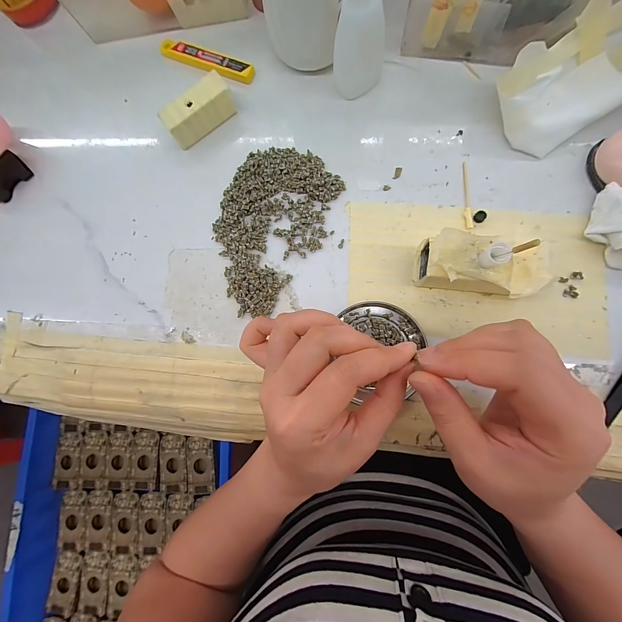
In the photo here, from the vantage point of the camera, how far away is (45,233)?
0.284 metres

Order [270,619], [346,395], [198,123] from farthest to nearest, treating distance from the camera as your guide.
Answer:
[198,123], [270,619], [346,395]

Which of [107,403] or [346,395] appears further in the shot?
[107,403]

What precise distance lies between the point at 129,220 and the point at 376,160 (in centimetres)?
23.5

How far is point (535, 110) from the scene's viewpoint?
0.217 m

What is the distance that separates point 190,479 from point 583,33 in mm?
701

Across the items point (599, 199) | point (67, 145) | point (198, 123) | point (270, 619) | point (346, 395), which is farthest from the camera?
point (67, 145)

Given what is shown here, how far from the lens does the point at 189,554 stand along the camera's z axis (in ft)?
0.828

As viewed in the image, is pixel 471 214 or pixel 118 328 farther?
pixel 118 328

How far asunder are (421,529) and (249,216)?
1.060ft

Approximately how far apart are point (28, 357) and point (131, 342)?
0.340 feet

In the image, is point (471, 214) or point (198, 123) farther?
point (198, 123)

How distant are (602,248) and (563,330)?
7.0 centimetres

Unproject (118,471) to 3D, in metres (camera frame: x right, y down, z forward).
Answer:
(-0.349, 0.291, 0.510)

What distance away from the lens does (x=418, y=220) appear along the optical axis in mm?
237

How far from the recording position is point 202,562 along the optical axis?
242 millimetres

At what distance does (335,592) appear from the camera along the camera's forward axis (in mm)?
180

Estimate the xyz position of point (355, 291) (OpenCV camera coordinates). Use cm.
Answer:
(3.8, -1.6, 23.5)

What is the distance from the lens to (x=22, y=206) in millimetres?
287

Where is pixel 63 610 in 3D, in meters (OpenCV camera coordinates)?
(-0.423, 0.513, 0.482)

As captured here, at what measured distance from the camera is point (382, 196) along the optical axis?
244 millimetres

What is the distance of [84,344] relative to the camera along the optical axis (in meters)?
0.251
